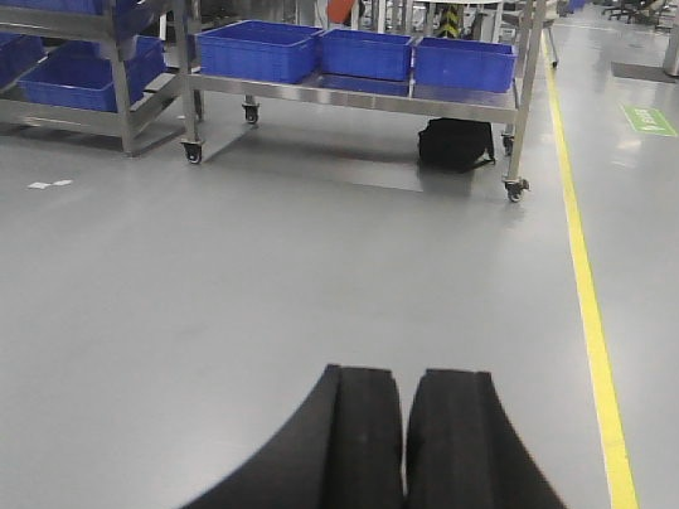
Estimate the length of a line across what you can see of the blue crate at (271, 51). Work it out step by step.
Physical size ≈ 50.8 cm
Edge pixels: (198, 43), (316, 57)
Size in pixels = √((316 − 198)² + (57 − 43)²) = 119 px
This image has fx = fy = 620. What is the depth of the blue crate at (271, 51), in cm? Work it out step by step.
Distance from the camera = focal length × physical size ÷ size in pixels = 620 × 50.8 ÷ 119 = 264.7 cm
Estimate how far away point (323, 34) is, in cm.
294.1
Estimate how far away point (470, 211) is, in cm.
248.1
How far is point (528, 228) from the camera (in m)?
2.38
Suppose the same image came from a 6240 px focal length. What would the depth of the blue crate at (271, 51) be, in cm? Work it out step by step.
Distance from the camera = focal length × physical size ÷ size in pixels = 6240 × 50.8 ÷ 119 = 2663.8 cm
